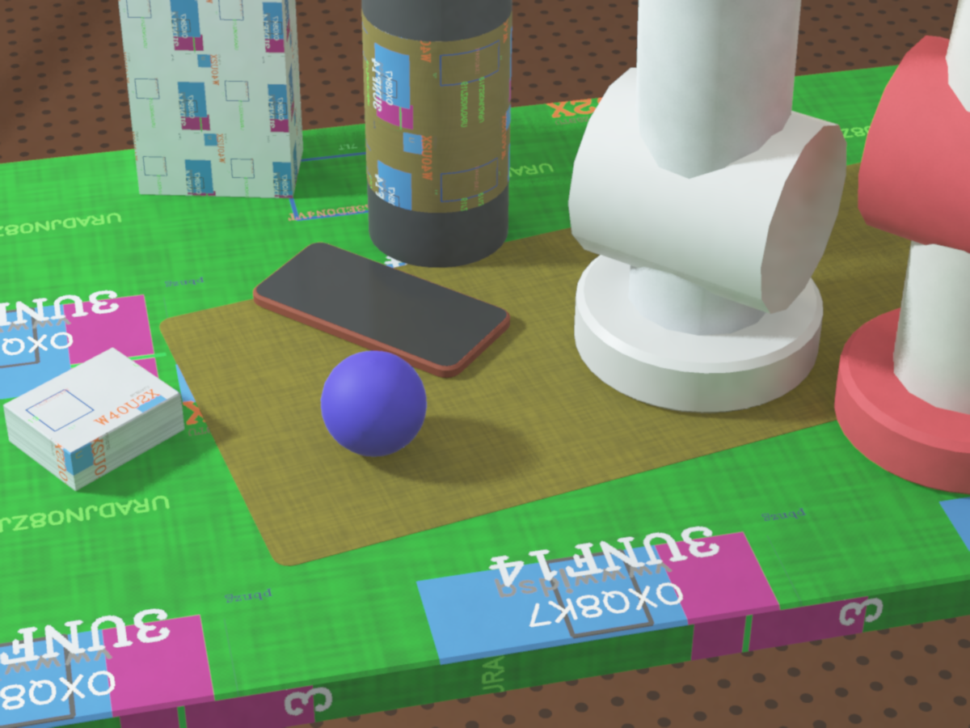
the phone at (382,309) camera distance - 47.9 in.
Distance (the spot at pixel (674,581), the phone at (382,309)) - 10.7 in.
range to the ball at (373,404) - 42.6 in.
sensor-to-box at (94,418) distance - 43.4 in.
